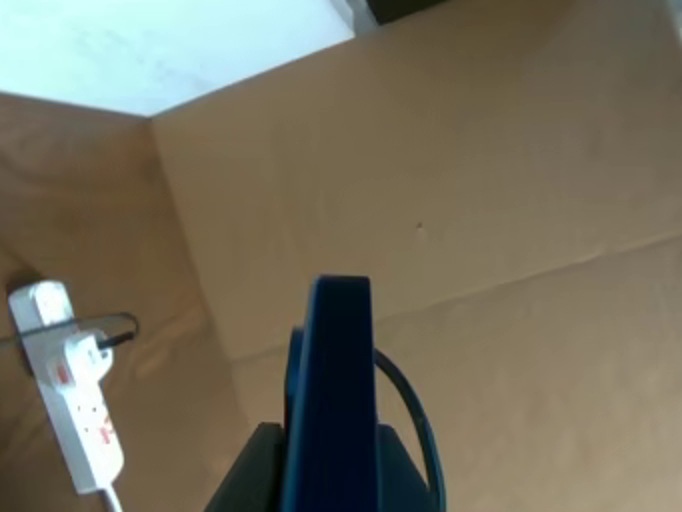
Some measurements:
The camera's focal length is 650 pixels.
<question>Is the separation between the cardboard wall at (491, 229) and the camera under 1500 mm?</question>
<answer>yes</answer>
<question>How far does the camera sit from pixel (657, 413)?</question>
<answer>approximately 921 mm</answer>
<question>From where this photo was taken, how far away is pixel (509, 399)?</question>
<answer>approximately 963 mm</answer>
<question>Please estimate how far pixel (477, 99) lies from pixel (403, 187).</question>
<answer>approximately 162 mm</answer>
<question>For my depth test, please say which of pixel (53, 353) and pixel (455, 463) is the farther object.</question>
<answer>pixel (455, 463)</answer>
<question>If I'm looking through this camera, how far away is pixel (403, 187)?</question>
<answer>approximately 952 mm</answer>
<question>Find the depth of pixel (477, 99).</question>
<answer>approximately 909 mm</answer>
